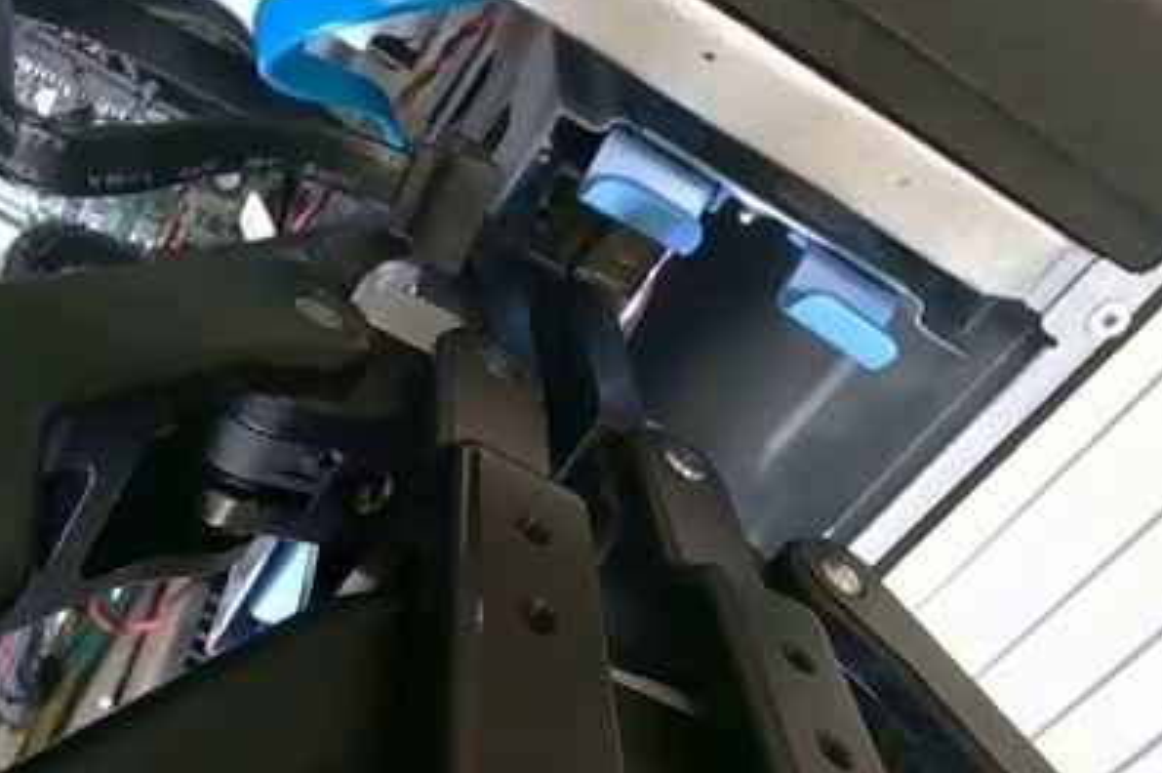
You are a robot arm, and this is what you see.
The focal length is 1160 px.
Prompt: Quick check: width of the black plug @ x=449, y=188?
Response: 10 mm

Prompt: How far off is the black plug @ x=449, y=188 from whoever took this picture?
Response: 136 mm

